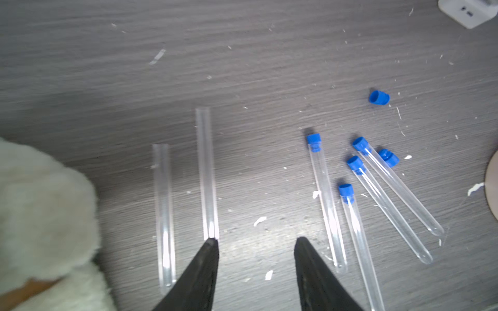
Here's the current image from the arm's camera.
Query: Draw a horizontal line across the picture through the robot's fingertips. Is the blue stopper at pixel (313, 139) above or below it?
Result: above
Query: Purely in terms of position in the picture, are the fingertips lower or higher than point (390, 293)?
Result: higher
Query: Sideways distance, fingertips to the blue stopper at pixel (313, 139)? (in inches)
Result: right: 2.8 inches
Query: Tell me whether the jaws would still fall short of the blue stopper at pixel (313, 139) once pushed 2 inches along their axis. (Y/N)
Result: Y
